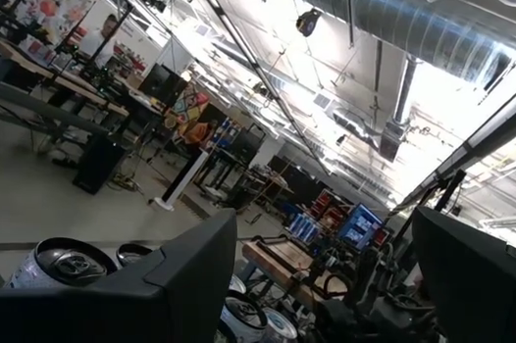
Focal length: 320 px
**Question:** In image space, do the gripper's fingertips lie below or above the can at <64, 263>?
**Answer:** above

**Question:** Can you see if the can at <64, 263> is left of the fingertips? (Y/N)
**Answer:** Y

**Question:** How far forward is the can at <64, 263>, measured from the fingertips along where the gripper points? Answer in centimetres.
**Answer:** roughly 7.4 centimetres

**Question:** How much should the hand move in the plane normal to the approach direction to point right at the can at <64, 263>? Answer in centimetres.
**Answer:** left by 16.0 centimetres, then down by 7.1 centimetres

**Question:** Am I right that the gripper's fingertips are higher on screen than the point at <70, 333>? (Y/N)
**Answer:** Y

